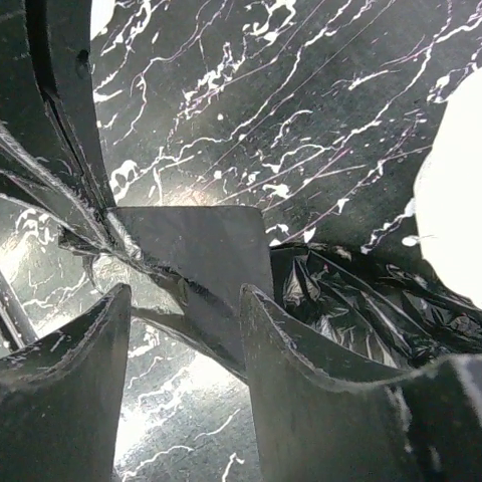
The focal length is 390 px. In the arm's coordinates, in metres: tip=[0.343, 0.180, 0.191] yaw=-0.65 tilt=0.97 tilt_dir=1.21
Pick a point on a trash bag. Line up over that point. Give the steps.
Trash bag: at (396, 316)
Where the gripper would land: (196, 294)
Error right in the picture ≈ 0.085 m
Error up in the picture ≈ -0.026 m
Picture right, in the arm's axes = (cos(yaw), sin(yaw)) = (cos(-0.65), sin(-0.65)) = (0.796, -0.605)
Picture up, in the arm's axes = (-sin(yaw), cos(yaw)) = (0.605, 0.796)
Move = error right * picture right + error up * picture up = 0.085 * (0.796, -0.605) + (-0.026) * (0.605, 0.796) = (0.052, -0.072) m
Goal = tip + move = (0.343, 0.180) + (0.052, -0.072) = (0.395, 0.108) m
Length of the move = sqrt(0.052^2 + (-0.072)^2) = 0.089 m
Lined up to begin with (within 0.02 m)? 0.089 >= 0.02, so no
